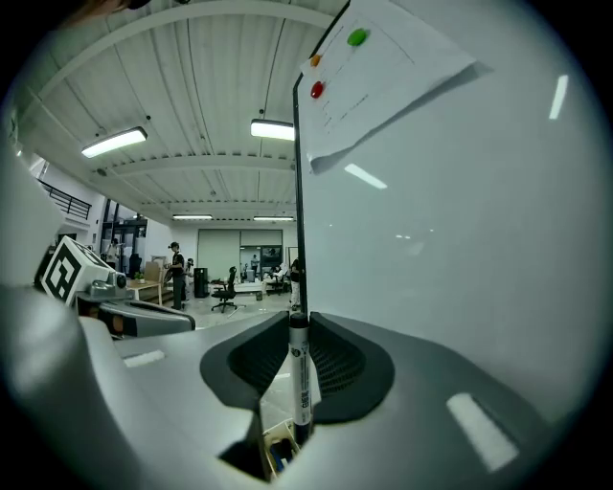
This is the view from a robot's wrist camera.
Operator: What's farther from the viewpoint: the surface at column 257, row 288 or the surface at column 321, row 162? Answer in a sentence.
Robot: Between the surface at column 257, row 288 and the surface at column 321, row 162, the greater distance from the camera belongs to the surface at column 257, row 288.
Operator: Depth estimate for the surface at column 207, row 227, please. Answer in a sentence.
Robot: The image puts the surface at column 207, row 227 at a depth of 382 cm.
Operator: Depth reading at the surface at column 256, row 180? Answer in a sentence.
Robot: The surface at column 256, row 180 has a depth from the camera of 268 cm.
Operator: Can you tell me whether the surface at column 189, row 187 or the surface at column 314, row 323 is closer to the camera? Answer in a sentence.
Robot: Comparing the surface at column 189, row 187 with the surface at column 314, row 323, the nearer to the camera is the surface at column 314, row 323.
